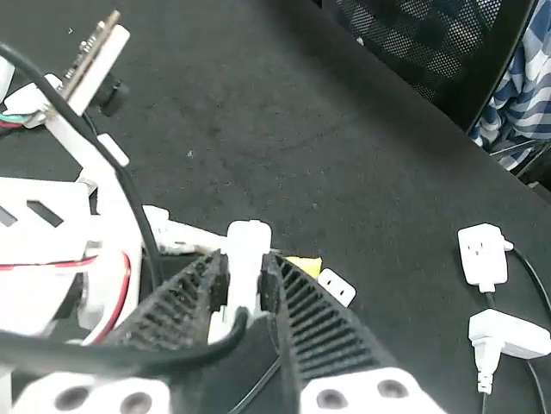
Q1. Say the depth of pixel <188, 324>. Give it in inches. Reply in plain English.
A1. It's about 3.7 inches away.

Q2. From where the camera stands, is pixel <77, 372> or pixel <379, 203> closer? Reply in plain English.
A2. Pixel <77, 372>, I think.

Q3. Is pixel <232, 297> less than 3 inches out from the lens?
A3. No

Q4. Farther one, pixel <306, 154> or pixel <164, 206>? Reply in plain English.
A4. Pixel <306, 154> is further.

